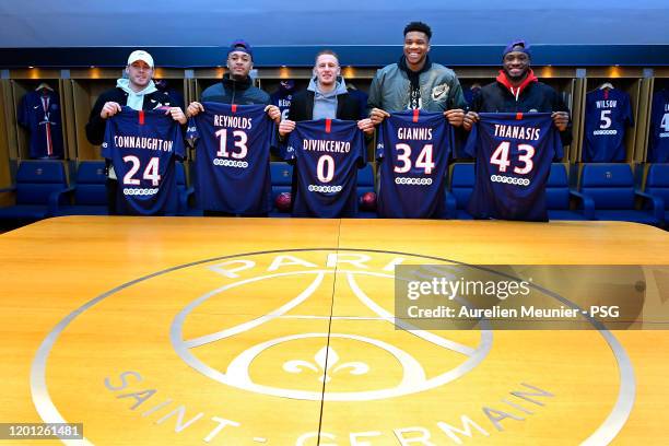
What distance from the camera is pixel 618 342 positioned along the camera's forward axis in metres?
1.32

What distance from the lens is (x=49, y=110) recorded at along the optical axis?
590 cm

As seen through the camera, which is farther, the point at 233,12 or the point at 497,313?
the point at 233,12

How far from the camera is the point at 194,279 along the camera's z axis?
5.97 ft

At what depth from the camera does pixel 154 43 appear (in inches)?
232

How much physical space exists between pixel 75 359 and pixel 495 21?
5.53 metres

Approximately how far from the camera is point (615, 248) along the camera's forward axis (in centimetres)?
229

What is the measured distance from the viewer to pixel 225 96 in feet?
11.8

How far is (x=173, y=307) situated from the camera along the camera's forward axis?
1.54m

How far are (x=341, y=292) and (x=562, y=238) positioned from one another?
1.34 metres

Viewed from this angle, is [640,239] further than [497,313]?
Yes

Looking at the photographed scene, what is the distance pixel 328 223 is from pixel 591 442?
6.65 feet

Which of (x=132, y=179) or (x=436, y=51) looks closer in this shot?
(x=132, y=179)

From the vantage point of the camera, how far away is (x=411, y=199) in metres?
3.48

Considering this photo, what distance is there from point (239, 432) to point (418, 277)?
103 cm

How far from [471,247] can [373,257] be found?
18.1 inches

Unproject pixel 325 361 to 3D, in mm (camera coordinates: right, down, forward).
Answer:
(-21, 312, 1206)

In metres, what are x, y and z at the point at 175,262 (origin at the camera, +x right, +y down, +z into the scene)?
(-0.60, 0.15, 2.02)

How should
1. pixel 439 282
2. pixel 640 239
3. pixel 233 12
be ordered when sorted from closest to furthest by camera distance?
pixel 439 282 → pixel 640 239 → pixel 233 12

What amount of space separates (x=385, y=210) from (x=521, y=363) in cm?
234

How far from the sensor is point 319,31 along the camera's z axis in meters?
5.80

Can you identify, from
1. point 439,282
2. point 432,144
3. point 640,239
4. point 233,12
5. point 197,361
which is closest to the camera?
point 197,361

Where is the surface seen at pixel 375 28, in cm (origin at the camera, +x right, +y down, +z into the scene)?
(44, -209, 575)
